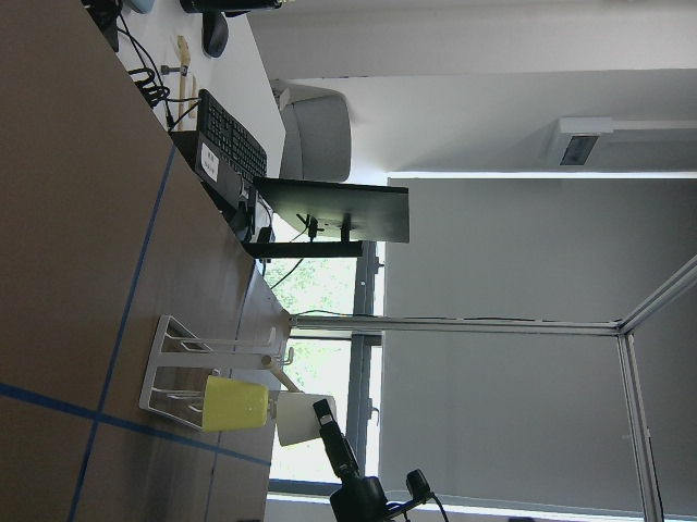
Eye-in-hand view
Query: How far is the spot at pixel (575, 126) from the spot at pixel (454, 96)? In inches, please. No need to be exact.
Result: 24 in.
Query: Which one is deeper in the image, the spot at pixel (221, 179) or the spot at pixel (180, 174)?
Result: The spot at pixel (221, 179).
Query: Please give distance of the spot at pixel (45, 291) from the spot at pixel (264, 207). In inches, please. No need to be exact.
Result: 41 in.
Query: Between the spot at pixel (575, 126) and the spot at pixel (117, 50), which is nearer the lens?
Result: The spot at pixel (117, 50).
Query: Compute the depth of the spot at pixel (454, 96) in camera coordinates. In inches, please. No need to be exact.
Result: 94 in.
